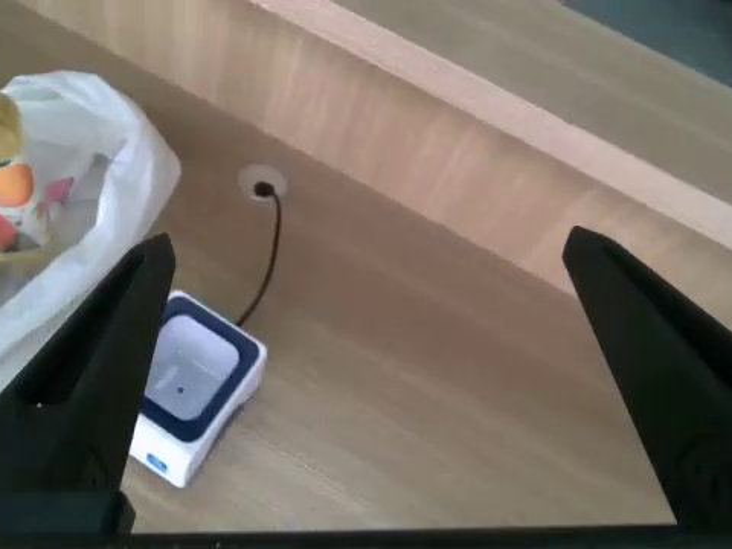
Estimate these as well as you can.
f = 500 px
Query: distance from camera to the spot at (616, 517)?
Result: ~0.480 m
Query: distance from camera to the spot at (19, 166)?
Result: ~0.369 m
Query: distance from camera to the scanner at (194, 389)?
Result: ~0.372 m
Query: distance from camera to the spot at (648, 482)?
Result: ~0.517 m
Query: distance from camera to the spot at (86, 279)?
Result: ~0.383 m
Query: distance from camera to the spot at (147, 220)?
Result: ~0.453 m
